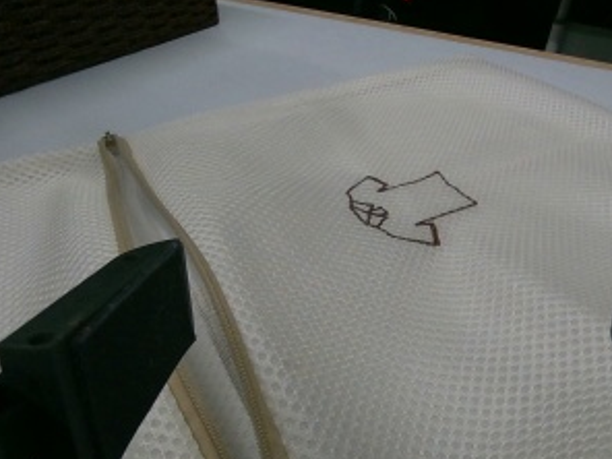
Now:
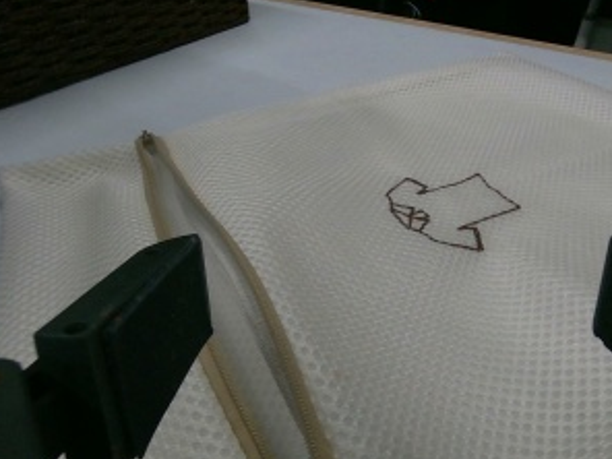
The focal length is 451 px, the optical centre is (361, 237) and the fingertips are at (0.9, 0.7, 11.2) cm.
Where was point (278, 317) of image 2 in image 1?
[230, 310]
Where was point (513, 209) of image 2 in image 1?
[470, 205]
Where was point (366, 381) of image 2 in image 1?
[317, 370]
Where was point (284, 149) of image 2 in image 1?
[246, 149]
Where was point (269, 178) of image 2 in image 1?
[230, 177]
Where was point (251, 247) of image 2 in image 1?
[206, 243]
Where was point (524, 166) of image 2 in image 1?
[482, 164]
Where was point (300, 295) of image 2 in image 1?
[253, 288]
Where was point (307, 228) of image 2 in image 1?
[264, 225]
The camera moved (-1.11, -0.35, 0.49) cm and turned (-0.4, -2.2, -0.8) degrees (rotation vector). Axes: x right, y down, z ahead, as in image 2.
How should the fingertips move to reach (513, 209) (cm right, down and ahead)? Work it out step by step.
In image 1: (470, 205)
Lens distortion: small
Without the rotation = (470, 205) rotated by (0.4, 2.2, 0.8) degrees = (489, 203)
Shift in x = 489 - 513 = -24 px
Pixels from centre = 489 - 361 = 128 px
Depth = (focal length * move right - pixels from centre * move ahead) / shift = (451 * (-1.11) - 128 * 0.49) / (-24) = (-500.61 - 62.72) / (-24) = -563.33 / (-24) = 23.5 cm
Right of the camera = (x - centre x) * depth / focal length = (513 - 361) * 23.5 / 451 = 7.9 cm
Down from the camera = (y - centre y) * depth / focal length = (209 - 237) * 23.5 / 451 = -1.5 cm
From the fingertips = (right, down, depth) - fingertips = (7.9, -1.5, 23.5) - (0.9, 0.7, 11.2) = (7.0, -2.2, 12.3) cm
Is that point where the fingertips would close? no
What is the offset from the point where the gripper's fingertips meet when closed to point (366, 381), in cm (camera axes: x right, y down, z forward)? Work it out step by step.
In image 1: (317, 370)
Lens distortion: small
Without the rotation = (317, 370) rotated by (0.4, 2.2, 0.8) degrees = (333, 366)
Shift in x = 333 - 366 = -33 px
Pixels from centre = 333 - 361 = -28 px
Depth = (focal length * move right - pixels from centre * move ahead) / shift = (451 * (-1.11) - (-28) * 0.49) / (-33) = (-500.61 - (-13.72)) / (-33) = -486.89 / (-33) = 14.8 cm
Right of the camera = (x - centre x) * depth / focal length = (366 - 361) * 14.8 / 451 = 0.2 cm
Down from the camera = (y - centre y) * depth / focal length = (381 - 237) * 14.8 / 451 = 4.7 cm
From the fingertips = (right, down, depth) - fingertips = (0.2, 4.7, 14.8) - (0.9, 0.7, 11.2) = (-0.7, 4.0, 3.6) cm
Is that point where the fingertips would close? no
